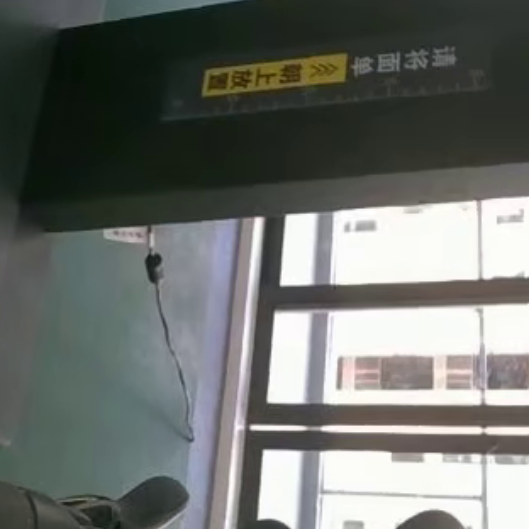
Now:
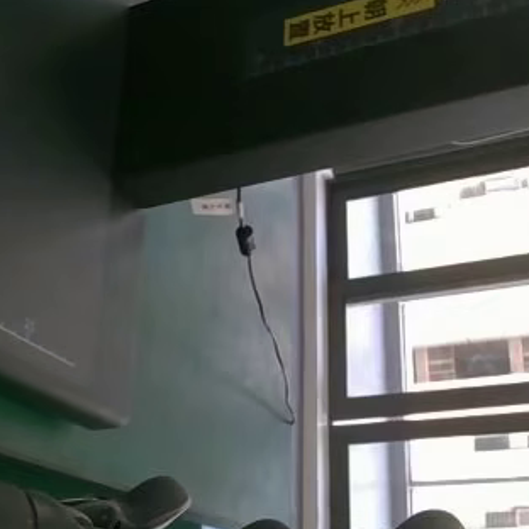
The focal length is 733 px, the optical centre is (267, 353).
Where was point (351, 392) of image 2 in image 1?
[272, 398]
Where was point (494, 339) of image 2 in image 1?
[419, 356]
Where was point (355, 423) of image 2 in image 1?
[272, 429]
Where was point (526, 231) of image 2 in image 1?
[457, 256]
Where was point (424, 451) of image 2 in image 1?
[339, 460]
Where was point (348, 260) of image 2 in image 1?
[281, 266]
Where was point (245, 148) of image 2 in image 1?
[153, 191]
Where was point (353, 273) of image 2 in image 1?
[285, 281]
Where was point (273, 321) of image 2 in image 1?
[182, 340]
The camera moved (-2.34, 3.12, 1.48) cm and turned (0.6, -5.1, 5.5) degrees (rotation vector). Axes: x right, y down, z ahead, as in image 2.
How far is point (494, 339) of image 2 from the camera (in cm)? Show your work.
In image 1: (419, 356)
Lens distortion: small
Corrected for the turn = (419, 356) rotated by (-0.6, 5.1, -5.5) degrees = (488, 346)
Shift in y = 346 - 339 = 7 px, too small to triangulate
Depth ≈ 287.9 cm
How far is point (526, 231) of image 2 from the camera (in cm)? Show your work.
In image 1: (457, 256)
Lens distortion: small
Corrected for the turn = (457, 256) rotated by (-0.6, 5.1, -5.5) degrees = (518, 240)
Shift in y = 240 - 231 = 9 px, too small to triangulate
Depth ≈ 294.4 cm
